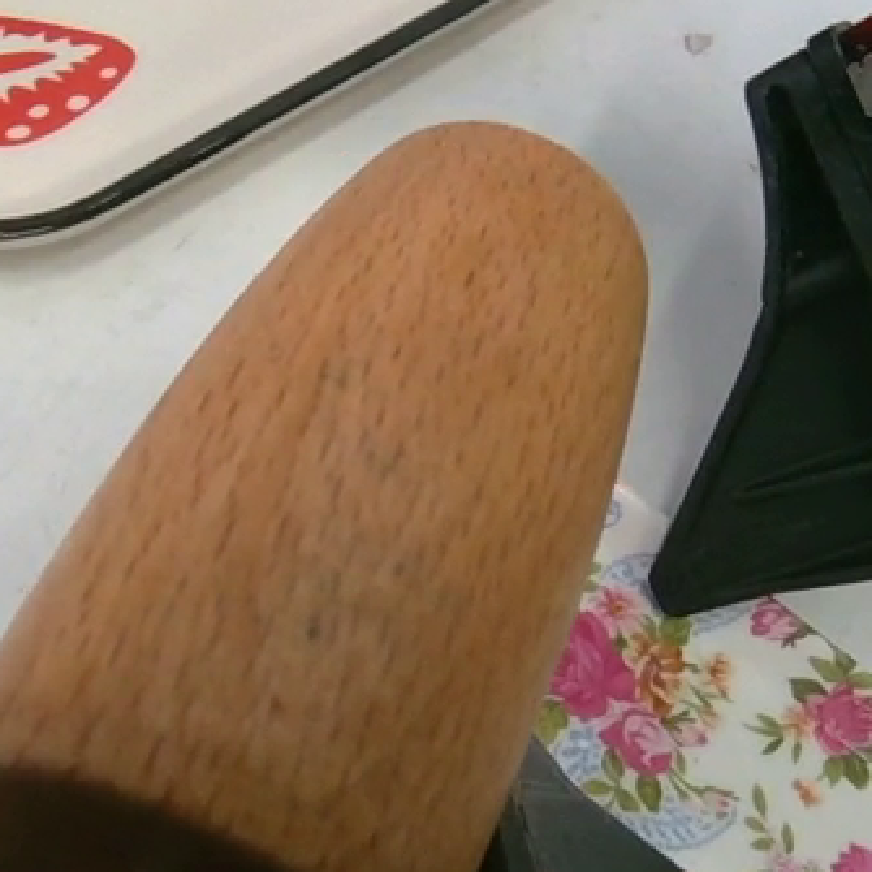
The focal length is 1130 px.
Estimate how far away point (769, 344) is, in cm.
21.9
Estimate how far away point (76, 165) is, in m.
0.29
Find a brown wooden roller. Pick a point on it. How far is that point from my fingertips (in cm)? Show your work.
Where the fingertips would meet: pixel (379, 715), depth ~ 14.9 cm
Brown wooden roller: pixel (235, 740), depth ~ 6.6 cm
Forward = object depth - fingertip depth = 6.6 - 14.9 = -8.3 cm
Right of the fingertips ~ -0.6 cm
Down from the fingertips ~ -0.8 cm
Straight-line distance = sqrt(forward**2 + right**2 + down**2) = sqrt((-8.3)**2 + (-0.6)**2 + (-0.8)**2) = 8.4 cm
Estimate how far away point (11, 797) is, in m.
0.07
